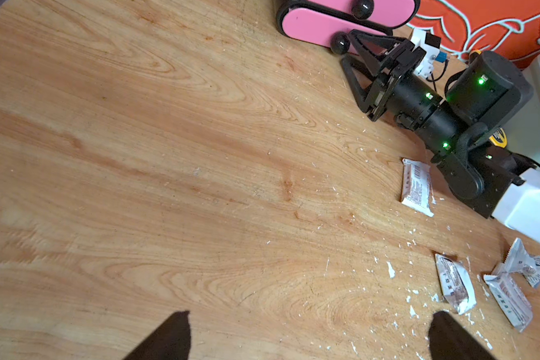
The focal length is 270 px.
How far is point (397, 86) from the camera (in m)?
0.356
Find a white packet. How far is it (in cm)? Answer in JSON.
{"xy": [415, 197], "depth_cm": 40.3}
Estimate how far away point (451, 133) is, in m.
0.347
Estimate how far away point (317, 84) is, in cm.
40.9
